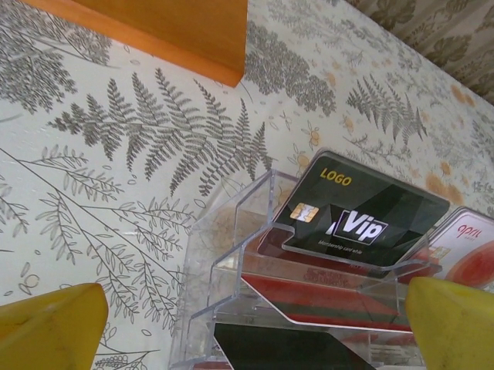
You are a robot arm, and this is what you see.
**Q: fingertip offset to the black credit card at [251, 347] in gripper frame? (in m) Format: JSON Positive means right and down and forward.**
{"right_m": -0.001, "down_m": 0.065, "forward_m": 0.029}

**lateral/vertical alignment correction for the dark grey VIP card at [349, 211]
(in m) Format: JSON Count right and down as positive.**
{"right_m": 0.043, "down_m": -0.002}

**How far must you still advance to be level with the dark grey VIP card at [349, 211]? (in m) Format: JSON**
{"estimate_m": 0.047}

